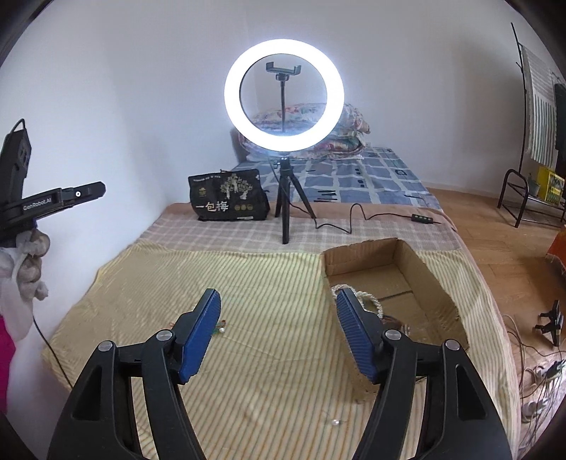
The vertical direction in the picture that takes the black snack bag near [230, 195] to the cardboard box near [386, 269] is down.
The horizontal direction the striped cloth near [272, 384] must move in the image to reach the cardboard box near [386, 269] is right.
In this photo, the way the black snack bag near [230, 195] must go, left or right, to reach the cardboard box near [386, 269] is right.
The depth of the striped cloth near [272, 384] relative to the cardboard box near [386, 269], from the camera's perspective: closer.
